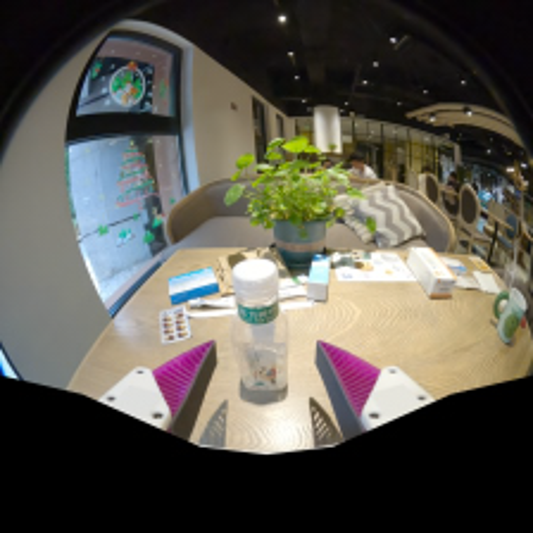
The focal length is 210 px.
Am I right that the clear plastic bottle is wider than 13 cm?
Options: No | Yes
No
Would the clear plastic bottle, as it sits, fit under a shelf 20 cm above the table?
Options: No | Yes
Yes
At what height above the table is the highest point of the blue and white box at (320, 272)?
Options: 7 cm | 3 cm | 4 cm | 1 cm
4 cm
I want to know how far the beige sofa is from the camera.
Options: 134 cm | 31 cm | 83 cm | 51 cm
134 cm
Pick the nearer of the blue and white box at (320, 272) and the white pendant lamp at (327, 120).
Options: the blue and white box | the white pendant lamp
the blue and white box
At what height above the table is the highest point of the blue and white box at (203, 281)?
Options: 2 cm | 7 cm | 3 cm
3 cm
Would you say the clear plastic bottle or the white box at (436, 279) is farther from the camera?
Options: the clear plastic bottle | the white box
the white box
